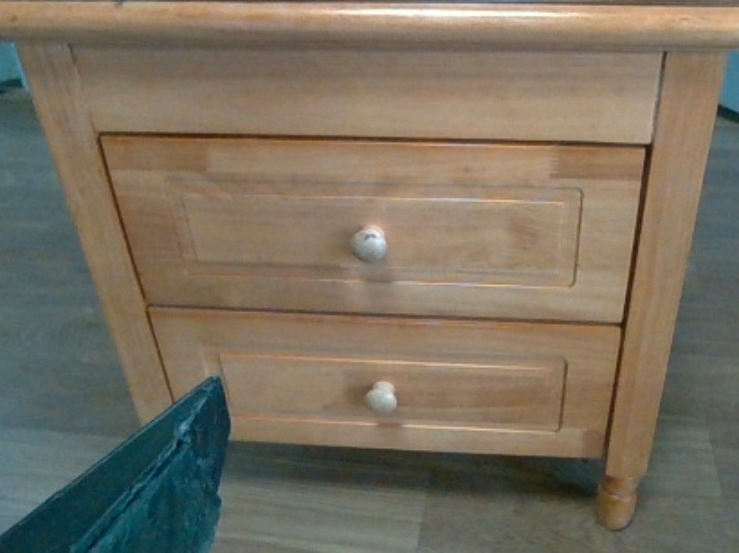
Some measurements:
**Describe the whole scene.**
A light wooden cabinet with two drawers, each with a pale round knob, stands on a wood-look floor. A plain wooden panel sits above the drawers beneath a rounded top edge, and a short turned foot shows at the lower right. A dark green, rough-edged object, likely part of the gripper, reaches in from the lower left.

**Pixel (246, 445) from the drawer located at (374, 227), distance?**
around 39 centimeters

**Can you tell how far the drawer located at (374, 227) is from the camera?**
around 51 centimeters

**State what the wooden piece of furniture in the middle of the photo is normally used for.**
Storing small belongings.

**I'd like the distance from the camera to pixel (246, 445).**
around 81 centimeters

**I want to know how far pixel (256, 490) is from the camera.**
around 76 centimeters

